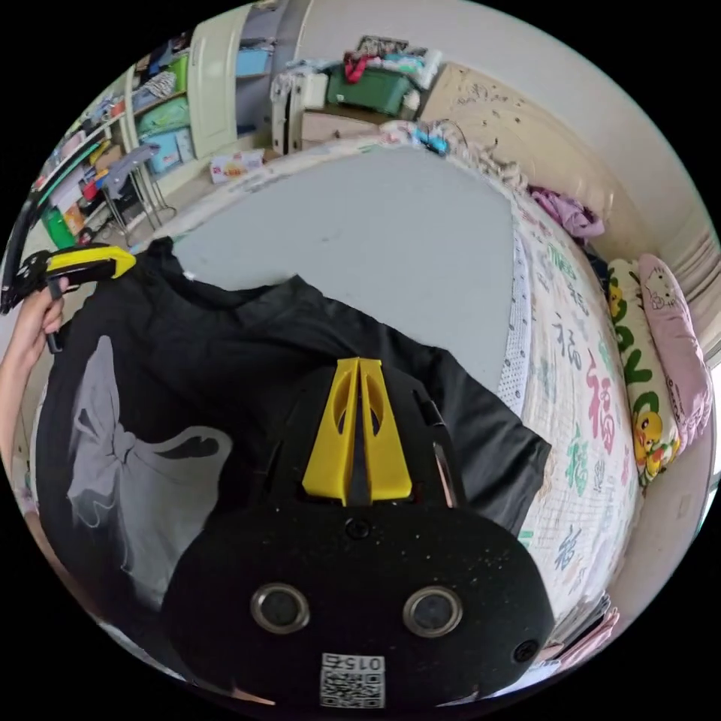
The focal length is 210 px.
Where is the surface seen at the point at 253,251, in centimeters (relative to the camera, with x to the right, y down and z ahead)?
(-18.4, -19.6, 30.4)

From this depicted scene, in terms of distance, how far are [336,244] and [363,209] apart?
0.16m

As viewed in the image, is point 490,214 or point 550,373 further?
point 490,214

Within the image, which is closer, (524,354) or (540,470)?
(540,470)

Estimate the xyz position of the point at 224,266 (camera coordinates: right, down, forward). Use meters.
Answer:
(-0.226, -0.164, 0.284)

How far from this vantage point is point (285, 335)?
9.89 inches

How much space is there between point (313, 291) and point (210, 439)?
0.752 ft

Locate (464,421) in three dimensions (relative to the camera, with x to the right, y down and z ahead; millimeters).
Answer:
(140, 75, 263)

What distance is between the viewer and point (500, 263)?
0.45m

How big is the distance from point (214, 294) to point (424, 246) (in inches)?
15.69

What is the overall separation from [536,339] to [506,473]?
0.32 m

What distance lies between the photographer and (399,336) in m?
0.28

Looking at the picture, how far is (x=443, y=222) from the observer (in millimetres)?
454

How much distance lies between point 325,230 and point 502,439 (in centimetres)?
47.1

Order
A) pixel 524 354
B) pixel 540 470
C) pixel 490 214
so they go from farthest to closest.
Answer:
pixel 490 214 → pixel 524 354 → pixel 540 470

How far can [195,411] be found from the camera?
0.20m

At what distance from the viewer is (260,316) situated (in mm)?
253

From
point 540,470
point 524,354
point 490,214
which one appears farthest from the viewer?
point 490,214

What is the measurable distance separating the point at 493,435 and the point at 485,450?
0.089 feet

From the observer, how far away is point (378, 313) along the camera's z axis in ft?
1.00

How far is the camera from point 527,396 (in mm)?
325

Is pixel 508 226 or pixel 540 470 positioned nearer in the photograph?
pixel 540 470

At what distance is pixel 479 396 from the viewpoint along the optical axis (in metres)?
0.28
